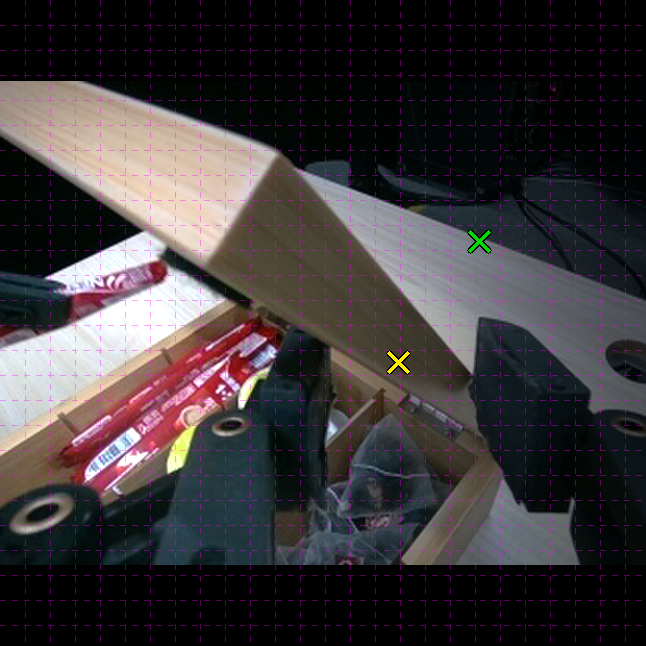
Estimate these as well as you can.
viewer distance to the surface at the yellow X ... 8 cm
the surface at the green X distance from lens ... 49 cm
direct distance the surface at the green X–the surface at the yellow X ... 46 cm
